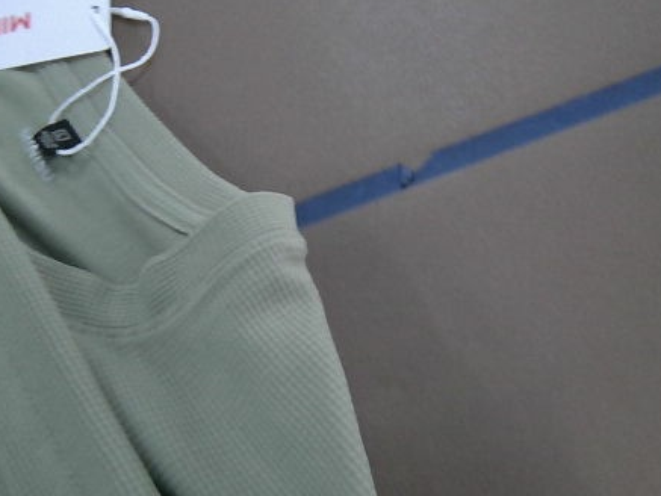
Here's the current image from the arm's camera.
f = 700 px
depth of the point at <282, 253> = 203 mm
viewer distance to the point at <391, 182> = 259 mm
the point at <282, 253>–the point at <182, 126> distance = 94 mm
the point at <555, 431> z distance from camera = 221 mm
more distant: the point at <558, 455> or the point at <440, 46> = the point at <440, 46>
